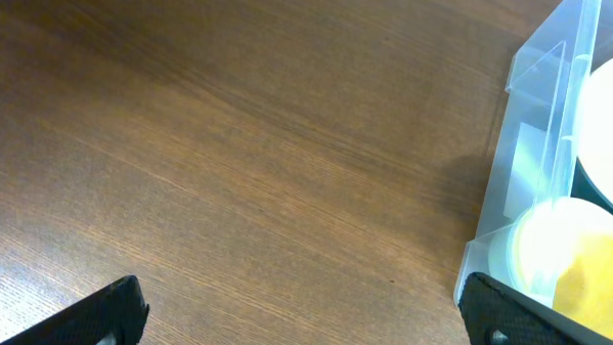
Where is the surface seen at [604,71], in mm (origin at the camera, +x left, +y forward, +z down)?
(-317, 351, -108)

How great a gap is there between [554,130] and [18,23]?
0.56 m

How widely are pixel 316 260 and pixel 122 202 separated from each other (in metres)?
0.20

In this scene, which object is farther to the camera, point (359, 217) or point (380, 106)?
point (380, 106)

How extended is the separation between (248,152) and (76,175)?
0.572 ft

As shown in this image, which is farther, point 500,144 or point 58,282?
point 500,144

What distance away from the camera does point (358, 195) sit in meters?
0.36

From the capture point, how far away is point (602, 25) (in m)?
0.37

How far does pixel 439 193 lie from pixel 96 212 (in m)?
0.36

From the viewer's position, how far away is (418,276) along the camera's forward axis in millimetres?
338

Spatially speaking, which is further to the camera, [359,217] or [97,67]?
[97,67]

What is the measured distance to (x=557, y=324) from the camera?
6.4 centimetres

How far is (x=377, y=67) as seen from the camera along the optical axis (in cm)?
41.2

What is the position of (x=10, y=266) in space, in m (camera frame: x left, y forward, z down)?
(0.273, 0.303, 0.087)

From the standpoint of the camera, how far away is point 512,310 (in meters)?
0.07

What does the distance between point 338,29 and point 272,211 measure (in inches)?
9.77

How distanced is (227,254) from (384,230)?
0.532ft

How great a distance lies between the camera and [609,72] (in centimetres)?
35.5

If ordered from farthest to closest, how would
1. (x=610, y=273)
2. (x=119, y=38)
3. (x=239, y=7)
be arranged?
(x=239, y=7)
(x=119, y=38)
(x=610, y=273)

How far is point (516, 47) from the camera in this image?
0.44 meters

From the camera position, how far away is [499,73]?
0.43 m

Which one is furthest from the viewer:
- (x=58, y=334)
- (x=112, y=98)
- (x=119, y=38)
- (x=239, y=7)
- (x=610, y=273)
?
(x=239, y=7)

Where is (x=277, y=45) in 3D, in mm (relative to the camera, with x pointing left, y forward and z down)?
(35, 407, -155)
